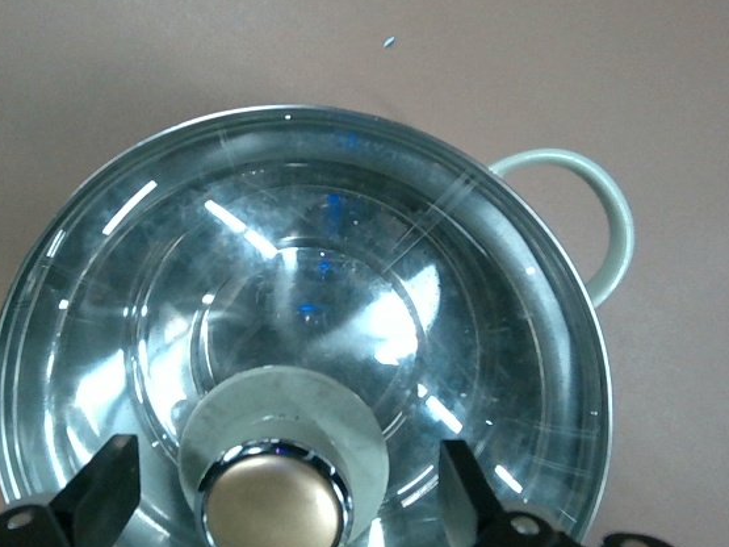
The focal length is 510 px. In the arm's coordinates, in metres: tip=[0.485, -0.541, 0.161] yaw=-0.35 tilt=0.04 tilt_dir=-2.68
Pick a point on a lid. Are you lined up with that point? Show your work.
Lid: pixel (331, 242)
Where the gripper would land: (290, 466)
Gap right in the image ≈ 0.013 m
Gap up in the image ≈ 0.066 m
Image right, in the arm's axes = (cos(yaw), sin(yaw)) = (cos(-0.35), sin(-0.35)) = (0.939, -0.343)
Image up, in the arm's axes = (-sin(yaw), cos(yaw)) = (0.343, 0.939)
Move = gap right × image right + gap up × image up = 0.013 × (0.939, -0.343) + 0.066 × (0.343, 0.939) = (0.035, 0.058) m
Goal = tip + move = (0.485, -0.541) + (0.035, 0.058) = (0.520, -0.483) m
Distance to move = √(0.035² + 0.058²) = 0.068 m
Lined up (within 0.02 m)? 0.068 ≥ 0.02, so no
